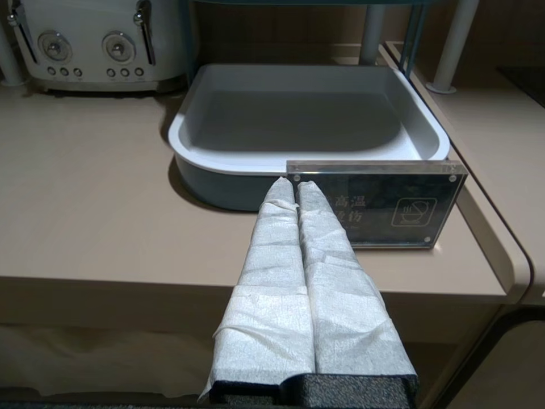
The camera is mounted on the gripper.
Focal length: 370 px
Check whether the distance from the camera to the point at 466,382 is below 200 millimeters.
Answer:
No
Depth reading at the point at 8,73, in millimeters? Number only.
Answer:
646
What depth would a depth sensor at the camera report for the point at 307,31, in millimeters? Number only.
Answer:
789
I need to know which of the point at 380,241 and the point at 496,38 is farther from the camera.
Answer:
point at 496,38
Which is further into the scene, the point at 81,57 or the point at 312,33?
Answer:
point at 312,33
Using depth, how far is the point at 8,73 from the point at 307,31, in millimeters? Number only.
Answer:
581
Could you work out the distance between the point at 466,382 and the point at 496,38, in millimeters? Number only.
Answer:
704
